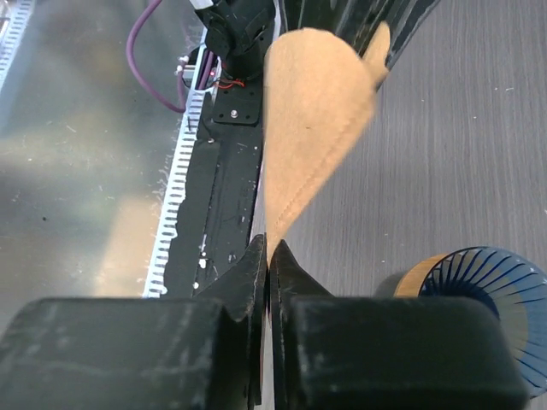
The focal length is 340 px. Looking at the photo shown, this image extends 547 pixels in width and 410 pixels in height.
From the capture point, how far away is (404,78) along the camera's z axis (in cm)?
48.5

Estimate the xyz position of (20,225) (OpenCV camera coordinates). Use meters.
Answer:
(-0.375, 0.030, 0.488)

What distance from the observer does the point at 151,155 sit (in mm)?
494

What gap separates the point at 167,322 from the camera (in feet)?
0.108

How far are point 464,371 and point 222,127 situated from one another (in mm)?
490

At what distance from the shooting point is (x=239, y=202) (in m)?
0.460

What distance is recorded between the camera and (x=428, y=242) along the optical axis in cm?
41.7

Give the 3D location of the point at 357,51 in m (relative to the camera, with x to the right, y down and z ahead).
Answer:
(0.023, -0.043, 0.093)

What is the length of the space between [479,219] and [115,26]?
646 mm

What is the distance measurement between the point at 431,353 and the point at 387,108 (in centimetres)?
49.1

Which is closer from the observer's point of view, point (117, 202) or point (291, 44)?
point (291, 44)

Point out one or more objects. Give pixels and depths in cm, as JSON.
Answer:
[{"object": "orange-brown cup", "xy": [412, 275], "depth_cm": 27.5}, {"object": "dark blue ribbed dripper", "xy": [489, 295], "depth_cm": 25.7}]

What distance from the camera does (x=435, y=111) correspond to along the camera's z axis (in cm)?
46.5

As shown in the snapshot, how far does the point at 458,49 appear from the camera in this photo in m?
0.489

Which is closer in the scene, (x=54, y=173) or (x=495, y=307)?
(x=495, y=307)

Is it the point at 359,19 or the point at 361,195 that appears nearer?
the point at 359,19

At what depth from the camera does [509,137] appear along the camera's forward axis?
0.443 metres

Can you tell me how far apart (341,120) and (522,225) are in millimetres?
438
